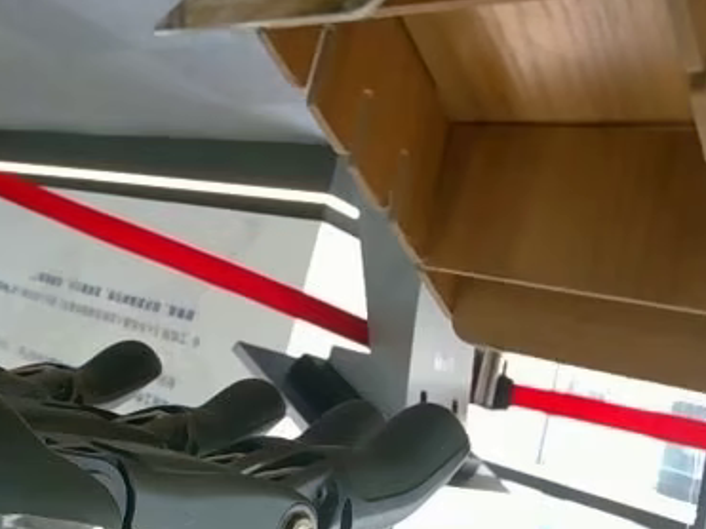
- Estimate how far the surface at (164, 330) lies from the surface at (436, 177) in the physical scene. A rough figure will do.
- Looks like 132 inches.
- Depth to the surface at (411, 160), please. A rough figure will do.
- Its depth is about 11 inches.
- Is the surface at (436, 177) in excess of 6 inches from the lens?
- Yep
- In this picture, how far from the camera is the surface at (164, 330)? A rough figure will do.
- Roughly 139 inches from the viewpoint.
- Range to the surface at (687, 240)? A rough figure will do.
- It's roughly 9 inches from the lens.
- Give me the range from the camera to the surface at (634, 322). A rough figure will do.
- 10 inches from the camera.
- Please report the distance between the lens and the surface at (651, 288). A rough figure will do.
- Around 9 inches.
